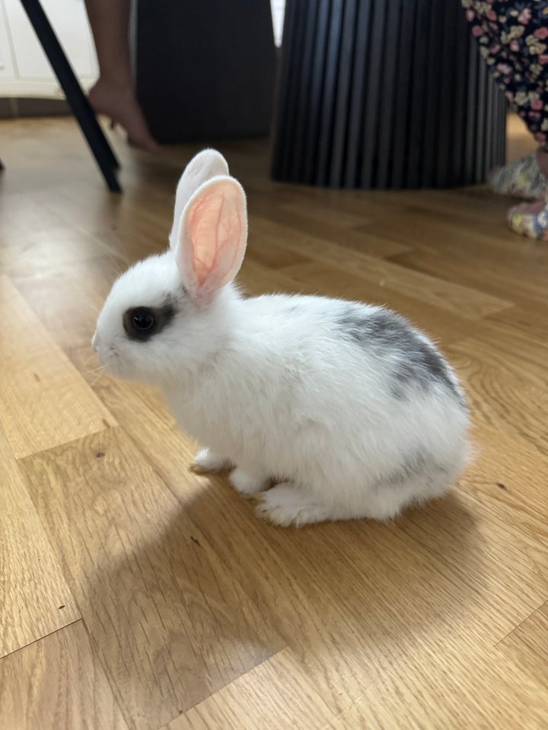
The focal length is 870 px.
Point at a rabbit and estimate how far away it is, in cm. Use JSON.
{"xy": [284, 372], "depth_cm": 40.9}
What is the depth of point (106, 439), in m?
0.487
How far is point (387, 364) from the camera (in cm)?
40.8
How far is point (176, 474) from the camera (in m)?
0.459
